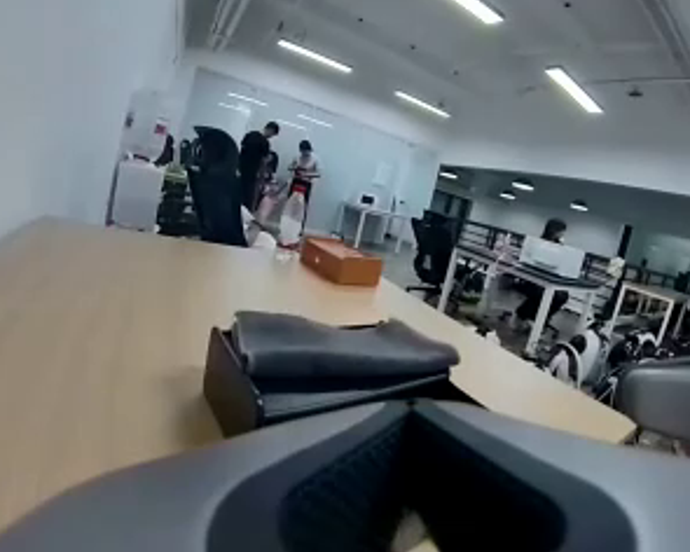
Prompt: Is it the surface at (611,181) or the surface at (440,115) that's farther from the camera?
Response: the surface at (440,115)

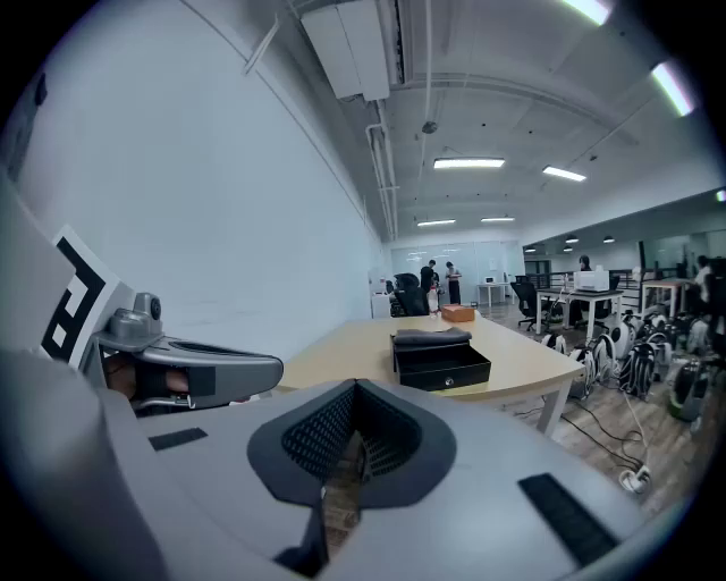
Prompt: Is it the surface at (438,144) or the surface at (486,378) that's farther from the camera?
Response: the surface at (438,144)

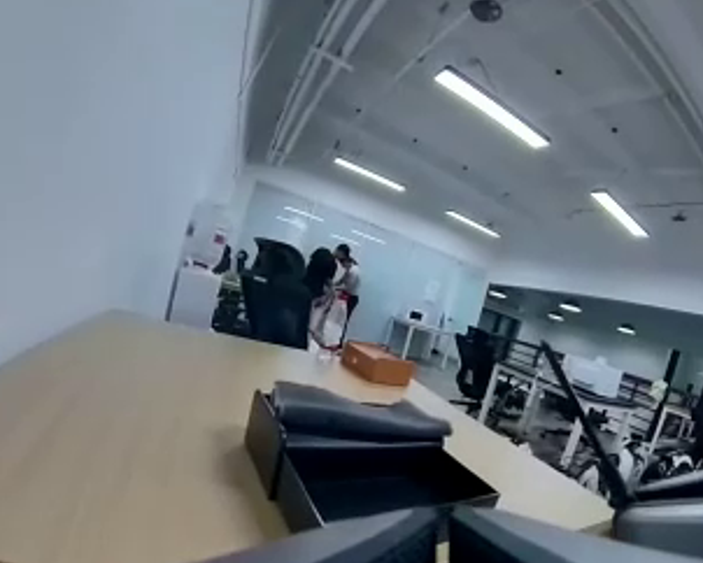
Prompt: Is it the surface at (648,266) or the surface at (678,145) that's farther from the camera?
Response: the surface at (648,266)

